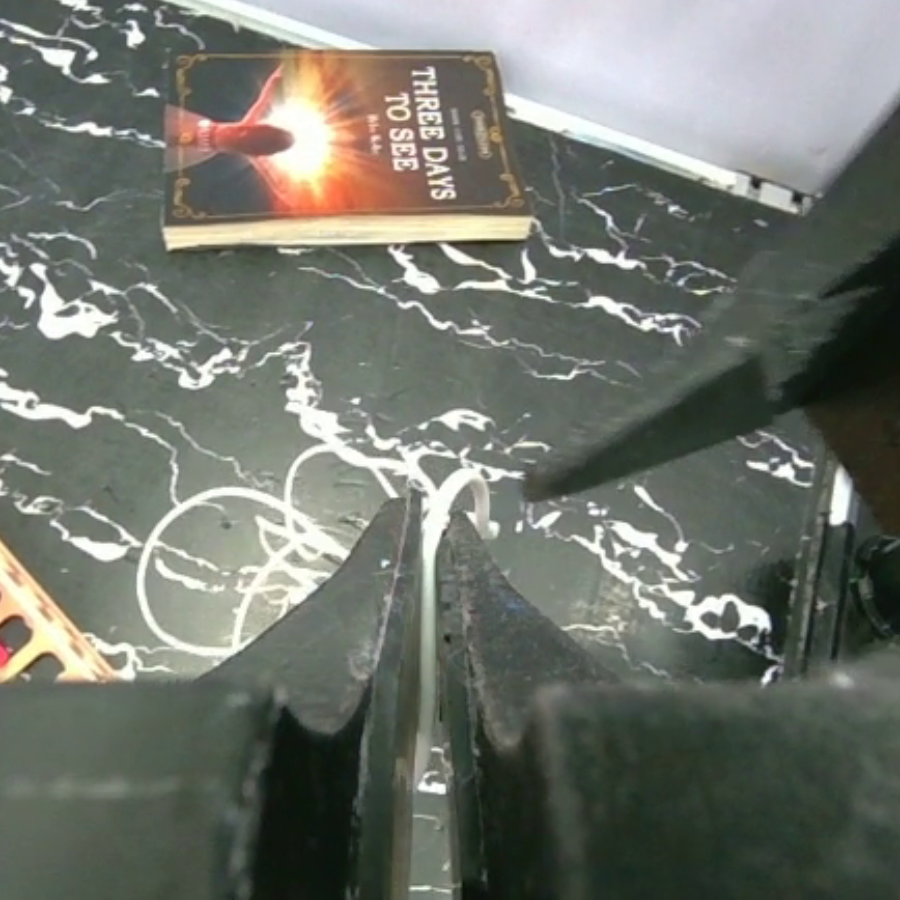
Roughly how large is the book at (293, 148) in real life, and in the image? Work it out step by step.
Actual size ≈ 20.2 cm
Edge pixels: (164, 152), (504, 142)
Size in pixels = sqrt((504 - 164)^2 + (152 - 142)^2) = 340 px
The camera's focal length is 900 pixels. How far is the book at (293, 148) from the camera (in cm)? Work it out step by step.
Depth = focal length * actual size / size in pixels = 900 * 20.2 / 340 = 53.5 cm
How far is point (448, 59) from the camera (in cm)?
57.8
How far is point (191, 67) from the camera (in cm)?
55.1
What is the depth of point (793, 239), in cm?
16.7
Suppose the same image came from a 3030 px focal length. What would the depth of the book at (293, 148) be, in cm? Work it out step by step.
Depth = focal length * actual size / size in pixels = 3030 * 20.2 / 340 = 180.0 cm
